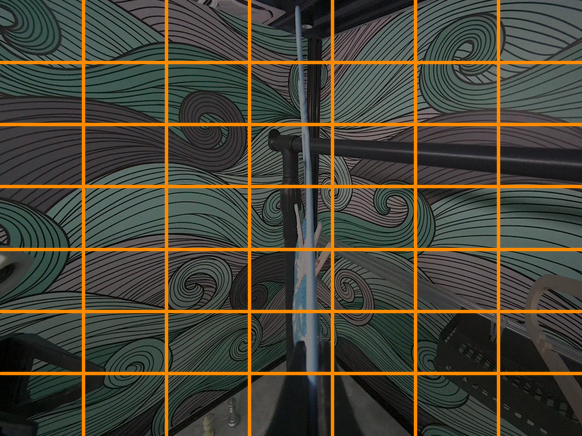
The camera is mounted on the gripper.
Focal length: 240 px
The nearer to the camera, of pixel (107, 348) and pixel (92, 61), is pixel (92, 61).
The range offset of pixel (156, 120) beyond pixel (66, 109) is 3 in.
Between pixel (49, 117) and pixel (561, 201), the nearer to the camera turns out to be pixel (561, 201).
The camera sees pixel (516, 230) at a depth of 16 in.
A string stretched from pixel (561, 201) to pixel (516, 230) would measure 3 in.
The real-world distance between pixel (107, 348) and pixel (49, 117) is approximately 17 in.
